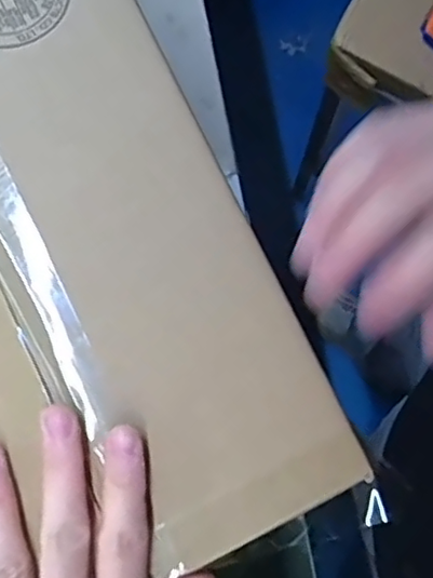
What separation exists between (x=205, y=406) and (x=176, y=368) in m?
0.02

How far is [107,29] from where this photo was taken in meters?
0.31

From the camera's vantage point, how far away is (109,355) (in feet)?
1.00

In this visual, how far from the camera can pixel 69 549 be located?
0.855ft

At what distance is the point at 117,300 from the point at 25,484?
3.35 inches

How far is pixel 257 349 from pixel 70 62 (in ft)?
0.53

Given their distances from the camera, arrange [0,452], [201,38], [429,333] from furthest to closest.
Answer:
1. [201,38]
2. [0,452]
3. [429,333]

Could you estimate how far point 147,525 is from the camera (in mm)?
265

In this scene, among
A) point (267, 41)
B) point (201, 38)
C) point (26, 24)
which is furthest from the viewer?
point (267, 41)

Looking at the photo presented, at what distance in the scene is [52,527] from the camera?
0.26m

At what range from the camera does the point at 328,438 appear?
0.935 feet

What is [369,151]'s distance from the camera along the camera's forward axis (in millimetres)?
239

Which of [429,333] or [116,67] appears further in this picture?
[116,67]

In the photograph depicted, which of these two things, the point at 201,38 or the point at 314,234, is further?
the point at 201,38

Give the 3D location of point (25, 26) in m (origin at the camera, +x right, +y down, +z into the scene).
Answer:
(-0.090, -0.125, 0.309)

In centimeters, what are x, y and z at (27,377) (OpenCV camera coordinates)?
(-7.9, 3.7, 28.4)

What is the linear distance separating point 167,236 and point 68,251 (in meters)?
0.05

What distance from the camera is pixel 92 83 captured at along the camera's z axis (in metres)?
0.30

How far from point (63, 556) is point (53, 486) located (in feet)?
0.09

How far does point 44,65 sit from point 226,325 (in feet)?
0.49

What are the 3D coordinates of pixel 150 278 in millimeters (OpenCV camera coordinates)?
(-30, -5, 303)

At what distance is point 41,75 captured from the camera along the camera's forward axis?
1.001 feet

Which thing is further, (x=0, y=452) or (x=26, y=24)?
(x=26, y=24)
